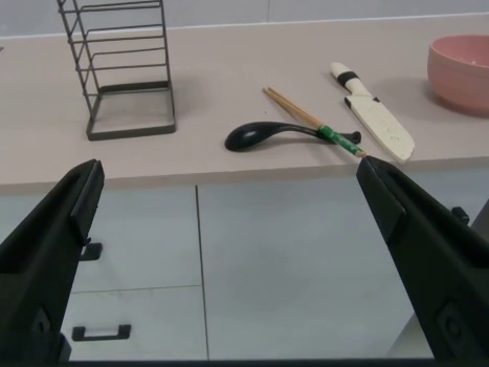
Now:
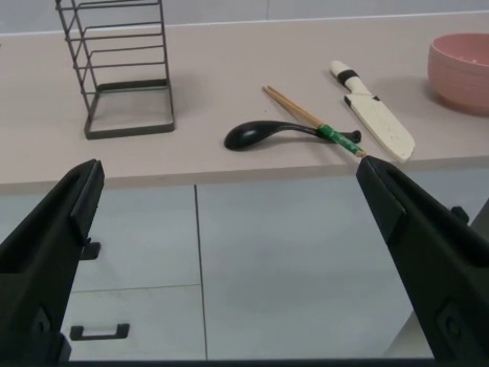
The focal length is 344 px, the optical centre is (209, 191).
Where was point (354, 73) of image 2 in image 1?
[354, 75]
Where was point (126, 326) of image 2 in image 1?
[127, 327]
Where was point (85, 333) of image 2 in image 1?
[87, 334]
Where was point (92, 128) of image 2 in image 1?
[94, 129]
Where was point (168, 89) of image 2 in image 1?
[169, 91]
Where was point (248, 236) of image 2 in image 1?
[249, 236]
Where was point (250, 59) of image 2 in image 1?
[251, 61]
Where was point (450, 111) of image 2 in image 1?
[450, 112]
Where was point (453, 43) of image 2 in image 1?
[453, 44]
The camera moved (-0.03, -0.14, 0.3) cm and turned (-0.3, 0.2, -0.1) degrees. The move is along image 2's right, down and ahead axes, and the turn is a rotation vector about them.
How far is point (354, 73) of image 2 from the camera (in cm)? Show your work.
Match in image 1: (354, 75)
Lens distortion: small
With the camera's turn undone = (354, 75) rotated by (0.3, -0.2, 0.1) degrees = (353, 73)
Parallax in x = 353 − 354 = -1 px, too small to triangulate
Depth ≈ 53.3 cm
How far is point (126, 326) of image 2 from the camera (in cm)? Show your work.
Match in image 1: (127, 327)
Lens distortion: small
With the camera's turn undone = (127, 327) rotated by (0.3, -0.2, 0.1) degrees = (126, 325)
Parallax in y = 325 − 326 = -1 px, too small to triangulate
Depth ≈ 59.7 cm
